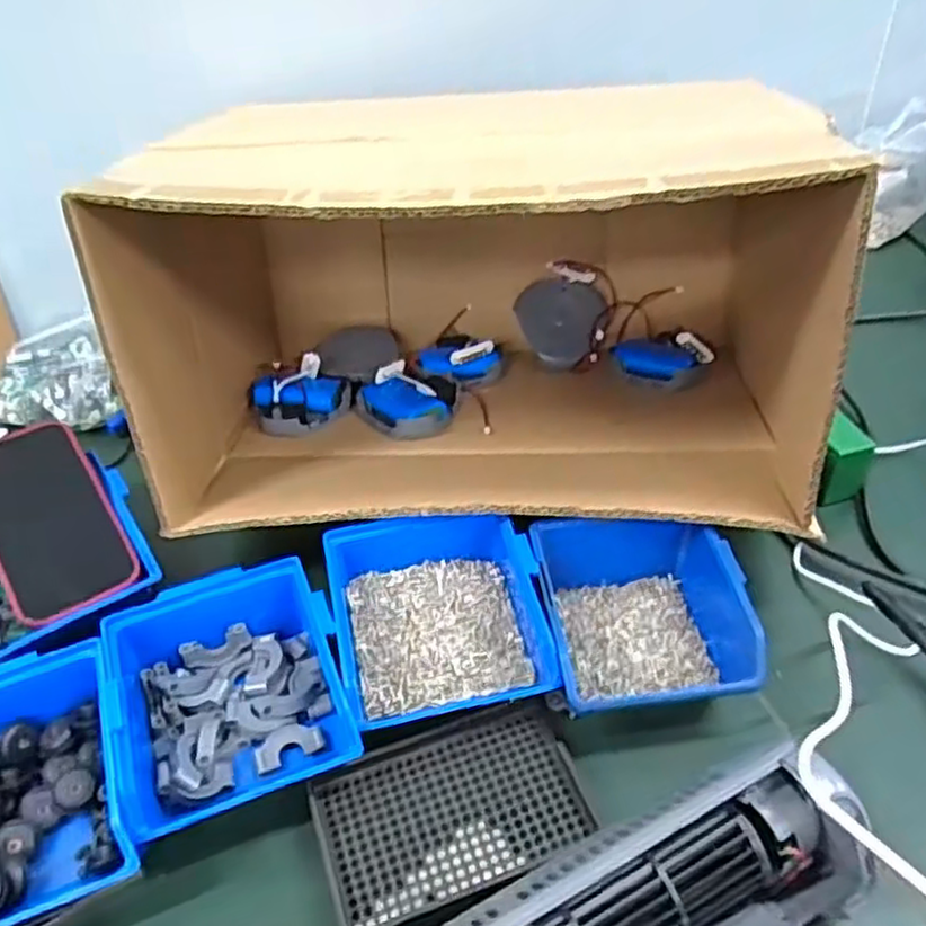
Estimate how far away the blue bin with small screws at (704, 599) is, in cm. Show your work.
Edge pixels: (548, 619), (759, 619)
Real span ≈ 12.6 cm
Span in the image = 759 - 548 = 211 px
Focal length ≈ 810 px
Depth = focal length * real span / span in the image = 810 * 12.6 / 211 = 48.4 cm
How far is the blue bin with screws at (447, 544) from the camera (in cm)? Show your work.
Edge pixels: (335, 633), (536, 588)
Real span ≈ 12.3 cm
Span in the image = sqrt((536 - 335)^2 + (633 - 588)^2) = 206 px
Depth = focal length * real span / span in the image = 810 * 12.3 / 206 = 48.4 cm
